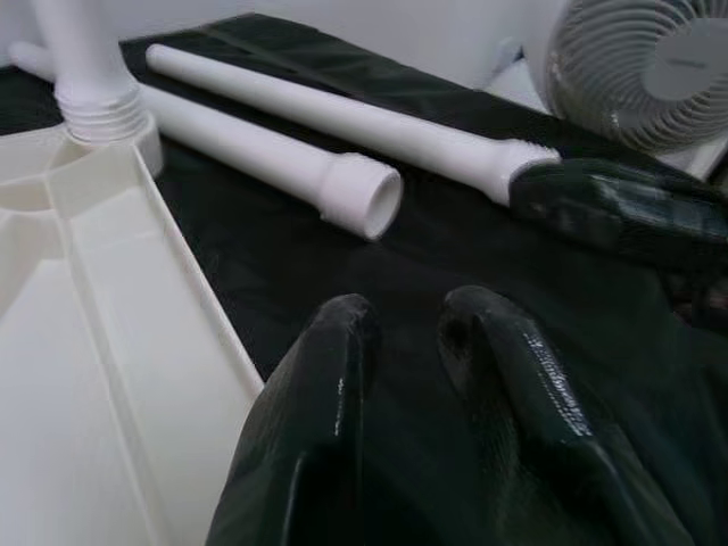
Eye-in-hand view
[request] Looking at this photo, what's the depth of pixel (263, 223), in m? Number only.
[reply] 0.270
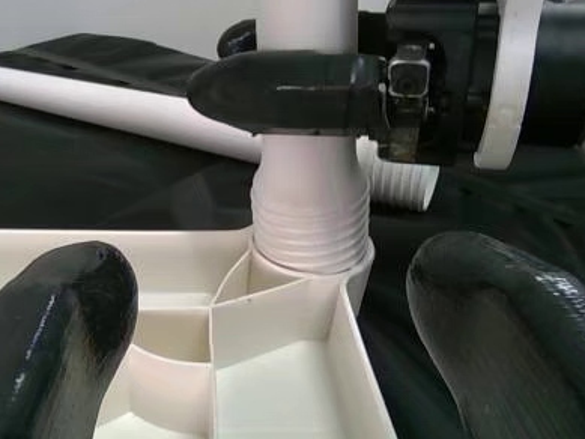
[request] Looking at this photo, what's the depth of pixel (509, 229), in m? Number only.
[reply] 0.330
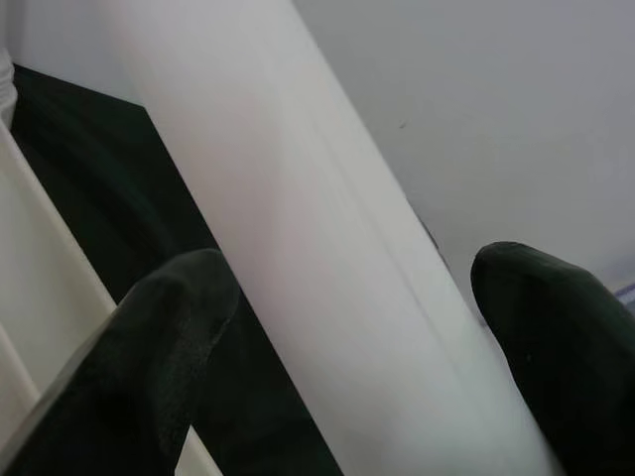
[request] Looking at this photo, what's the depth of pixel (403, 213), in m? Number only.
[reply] 0.077
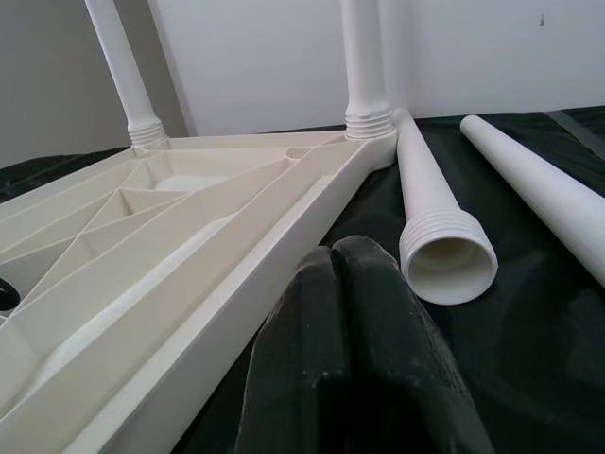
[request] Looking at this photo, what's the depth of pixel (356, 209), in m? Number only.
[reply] 0.308
